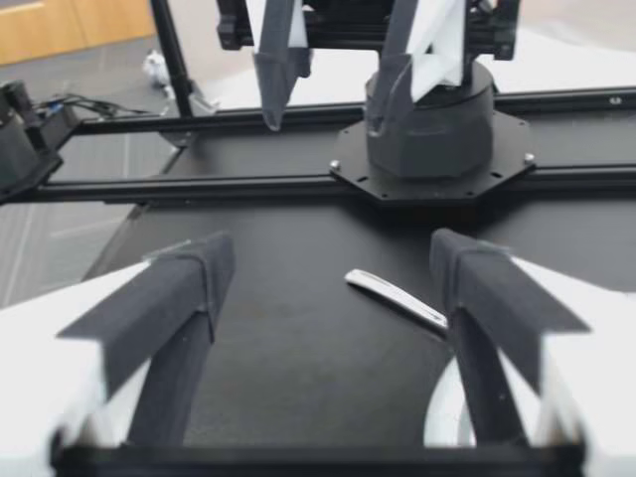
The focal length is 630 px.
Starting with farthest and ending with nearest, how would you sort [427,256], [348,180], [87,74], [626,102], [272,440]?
[87,74] > [626,102] > [348,180] > [427,256] > [272,440]

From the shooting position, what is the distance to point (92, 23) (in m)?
3.768

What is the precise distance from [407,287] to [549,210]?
0.166m

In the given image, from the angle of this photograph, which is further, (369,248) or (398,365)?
(369,248)

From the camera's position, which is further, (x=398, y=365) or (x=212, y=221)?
(x=212, y=221)

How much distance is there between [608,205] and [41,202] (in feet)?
2.007

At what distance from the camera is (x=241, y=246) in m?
0.607

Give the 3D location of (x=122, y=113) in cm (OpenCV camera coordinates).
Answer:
(-27.3, -19.0, 89.9)

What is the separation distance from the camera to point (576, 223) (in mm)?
565

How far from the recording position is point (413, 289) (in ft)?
1.719

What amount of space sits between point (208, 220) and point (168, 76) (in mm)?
256

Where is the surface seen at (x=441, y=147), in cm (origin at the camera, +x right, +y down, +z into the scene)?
(11.9, -9.4, 59.3)

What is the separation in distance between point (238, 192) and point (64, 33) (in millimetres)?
3586

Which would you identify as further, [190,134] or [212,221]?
[190,134]

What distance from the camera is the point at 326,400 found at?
442 millimetres

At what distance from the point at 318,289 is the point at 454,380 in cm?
16.2

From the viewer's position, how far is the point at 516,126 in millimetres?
669

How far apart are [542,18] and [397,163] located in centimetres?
47.5

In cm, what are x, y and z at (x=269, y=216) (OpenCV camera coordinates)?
(-4.6, -3.2, 64.6)

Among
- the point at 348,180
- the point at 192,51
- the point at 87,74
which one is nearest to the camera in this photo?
the point at 348,180

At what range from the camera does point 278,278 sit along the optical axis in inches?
22.03

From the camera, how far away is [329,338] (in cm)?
49.1

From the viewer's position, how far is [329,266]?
1.851 ft
